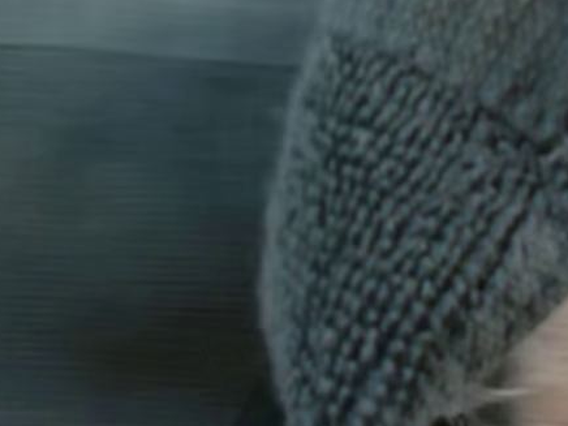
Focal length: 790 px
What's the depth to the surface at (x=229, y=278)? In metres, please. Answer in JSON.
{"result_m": 0.152}
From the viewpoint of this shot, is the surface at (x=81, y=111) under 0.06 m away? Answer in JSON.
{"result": false}
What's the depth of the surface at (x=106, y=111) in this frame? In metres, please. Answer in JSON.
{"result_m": 0.154}
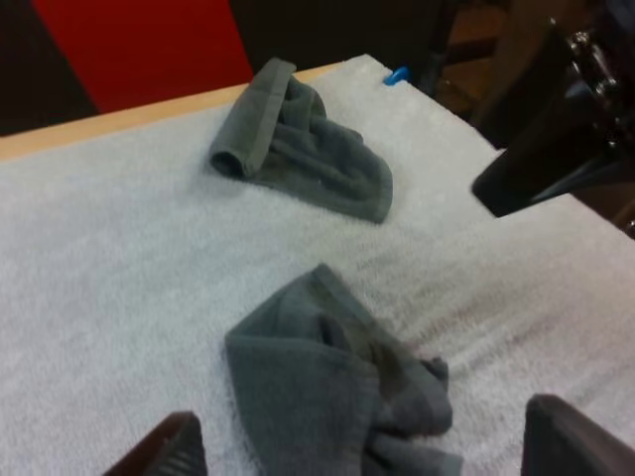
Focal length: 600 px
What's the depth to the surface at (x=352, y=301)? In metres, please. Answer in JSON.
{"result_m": 0.480}
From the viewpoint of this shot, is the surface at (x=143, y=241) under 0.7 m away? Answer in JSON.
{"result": true}
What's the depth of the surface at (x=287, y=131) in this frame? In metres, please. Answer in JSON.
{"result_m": 0.633}
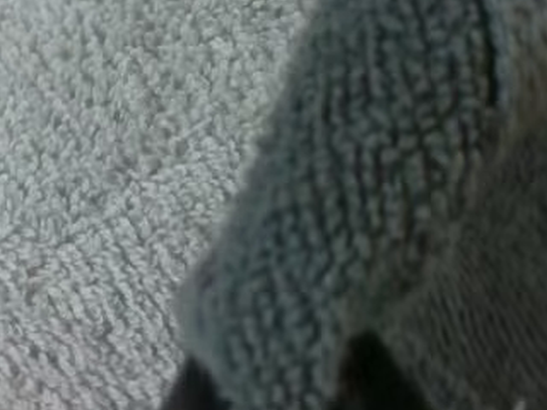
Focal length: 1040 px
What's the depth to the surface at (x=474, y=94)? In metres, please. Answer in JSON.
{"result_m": 0.097}
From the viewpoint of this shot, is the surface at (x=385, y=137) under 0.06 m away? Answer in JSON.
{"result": false}
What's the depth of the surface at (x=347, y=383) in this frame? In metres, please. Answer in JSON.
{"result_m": 0.089}
